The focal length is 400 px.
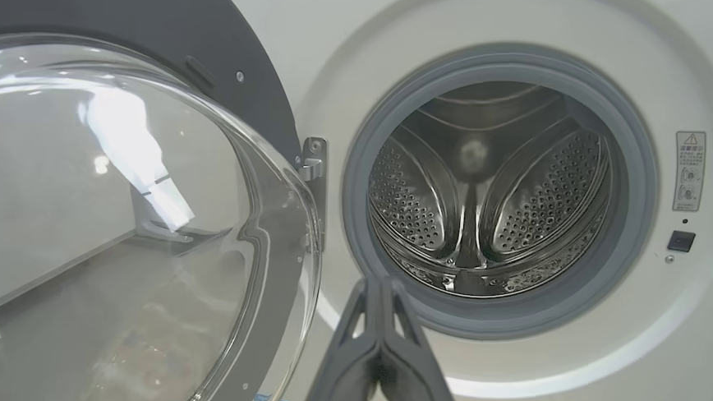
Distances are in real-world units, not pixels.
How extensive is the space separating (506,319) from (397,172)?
0.350 metres

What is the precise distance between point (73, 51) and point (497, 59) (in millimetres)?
324

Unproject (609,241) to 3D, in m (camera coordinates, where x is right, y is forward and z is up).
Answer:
(0.271, 0.416, -0.044)

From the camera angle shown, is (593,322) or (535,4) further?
(593,322)

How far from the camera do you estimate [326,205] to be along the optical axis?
465mm

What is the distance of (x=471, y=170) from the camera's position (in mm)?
734

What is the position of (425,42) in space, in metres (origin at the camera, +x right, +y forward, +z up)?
(0.065, 0.388, 0.148)

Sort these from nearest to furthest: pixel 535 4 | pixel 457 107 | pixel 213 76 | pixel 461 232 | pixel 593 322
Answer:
pixel 213 76 → pixel 535 4 → pixel 593 322 → pixel 457 107 → pixel 461 232

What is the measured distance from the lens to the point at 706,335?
0.393m

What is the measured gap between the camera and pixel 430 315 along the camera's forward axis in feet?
1.602

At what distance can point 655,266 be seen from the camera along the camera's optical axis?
402 mm

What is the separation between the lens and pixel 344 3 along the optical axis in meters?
0.382

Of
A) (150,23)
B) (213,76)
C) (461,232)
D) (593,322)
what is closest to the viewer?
(150,23)

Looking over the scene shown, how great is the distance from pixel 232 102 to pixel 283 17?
0.443ft

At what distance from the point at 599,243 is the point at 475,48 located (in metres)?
0.250

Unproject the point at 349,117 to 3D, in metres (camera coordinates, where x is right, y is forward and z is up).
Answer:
(-0.007, 0.430, 0.086)

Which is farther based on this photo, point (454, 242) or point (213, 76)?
point (454, 242)

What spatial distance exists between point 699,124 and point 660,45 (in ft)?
0.272

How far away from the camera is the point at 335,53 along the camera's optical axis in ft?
1.310

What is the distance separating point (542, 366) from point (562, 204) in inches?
13.83

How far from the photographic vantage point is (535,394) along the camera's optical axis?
46.7cm

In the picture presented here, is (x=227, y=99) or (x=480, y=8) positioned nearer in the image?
(x=227, y=99)

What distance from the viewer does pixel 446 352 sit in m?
0.499
